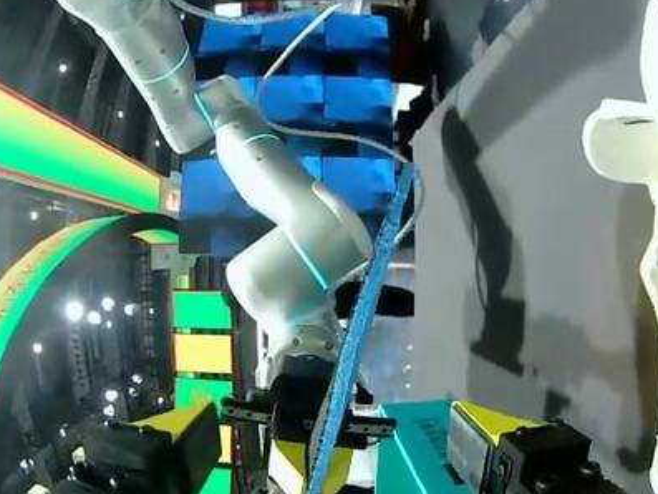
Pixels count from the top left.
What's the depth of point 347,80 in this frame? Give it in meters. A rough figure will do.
2.33 m
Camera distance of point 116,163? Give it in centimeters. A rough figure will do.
471 cm
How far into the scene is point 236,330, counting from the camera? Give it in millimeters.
6314 mm
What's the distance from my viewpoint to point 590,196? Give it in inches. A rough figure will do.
11 in
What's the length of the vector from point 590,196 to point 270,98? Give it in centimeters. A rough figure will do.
230 cm
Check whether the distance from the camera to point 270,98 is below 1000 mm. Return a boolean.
false
